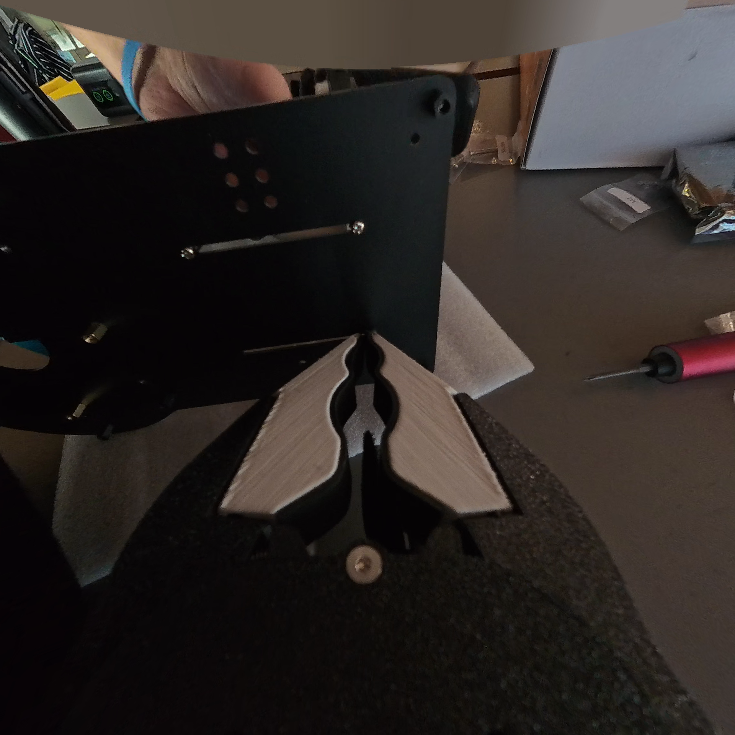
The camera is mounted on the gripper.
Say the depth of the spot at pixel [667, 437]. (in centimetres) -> I'd estimate 15.0 centimetres.
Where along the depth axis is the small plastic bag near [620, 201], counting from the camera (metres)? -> I'd estimate 0.225 metres.
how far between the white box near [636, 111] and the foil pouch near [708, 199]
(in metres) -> My estimate is 0.080 metres.
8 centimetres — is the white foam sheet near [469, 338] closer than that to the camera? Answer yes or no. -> No
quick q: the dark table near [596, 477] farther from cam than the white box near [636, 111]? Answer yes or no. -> No
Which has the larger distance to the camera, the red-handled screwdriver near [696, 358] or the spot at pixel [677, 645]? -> the red-handled screwdriver near [696, 358]
